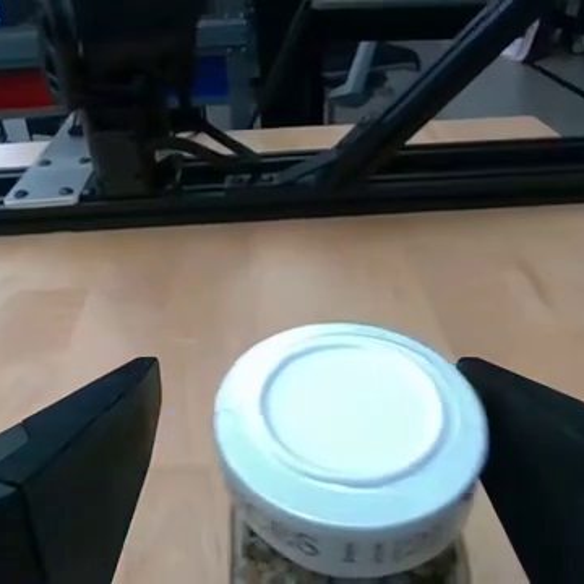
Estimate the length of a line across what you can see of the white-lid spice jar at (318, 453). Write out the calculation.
Actual span ≈ 4.0 cm
Edges: (219, 453), (485, 453)
Apparent span = 485 − 219 = 266 px
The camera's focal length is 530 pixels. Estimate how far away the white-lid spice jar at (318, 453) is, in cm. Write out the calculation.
Depth = focal length × actual span ÷ apparent span = 530 × 4.0 ÷ 266 = 8.0 cm
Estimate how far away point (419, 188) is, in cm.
35.4
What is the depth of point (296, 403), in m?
0.085
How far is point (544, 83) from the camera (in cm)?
308.5
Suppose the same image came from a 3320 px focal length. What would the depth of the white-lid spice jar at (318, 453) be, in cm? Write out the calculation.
Depth = focal length × actual span ÷ apparent span = 3320 × 4.0 ÷ 266 = 49.9 cm
